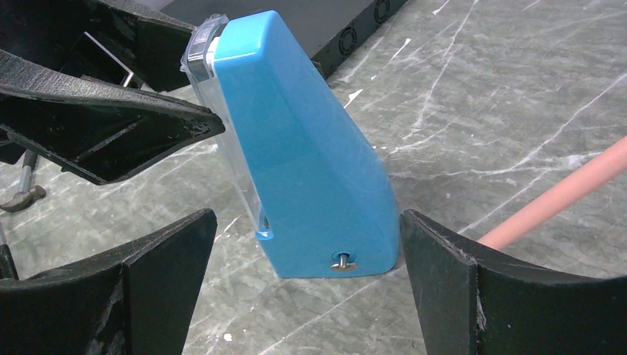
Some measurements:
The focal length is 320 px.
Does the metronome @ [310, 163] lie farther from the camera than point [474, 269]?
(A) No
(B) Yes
B
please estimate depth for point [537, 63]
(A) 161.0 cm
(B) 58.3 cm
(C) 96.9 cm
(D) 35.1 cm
D
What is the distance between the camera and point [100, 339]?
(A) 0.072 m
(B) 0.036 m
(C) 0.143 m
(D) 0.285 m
A
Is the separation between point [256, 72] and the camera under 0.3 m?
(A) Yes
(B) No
A
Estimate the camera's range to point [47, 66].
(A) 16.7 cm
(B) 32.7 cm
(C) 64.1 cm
A
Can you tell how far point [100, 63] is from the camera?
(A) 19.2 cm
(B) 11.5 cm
A
